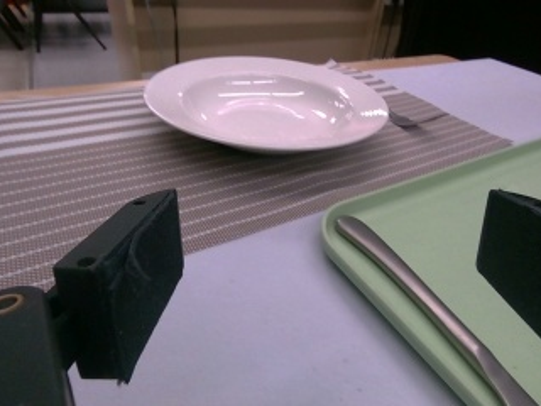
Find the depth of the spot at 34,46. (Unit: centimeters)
279.6 cm.
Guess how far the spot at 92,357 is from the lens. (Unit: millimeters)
68 mm.
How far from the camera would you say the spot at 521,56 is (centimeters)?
113.4 cm.
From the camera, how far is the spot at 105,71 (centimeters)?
244.9 cm.
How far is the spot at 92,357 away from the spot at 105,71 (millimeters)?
2747 mm.
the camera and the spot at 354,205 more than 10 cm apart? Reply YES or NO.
YES.
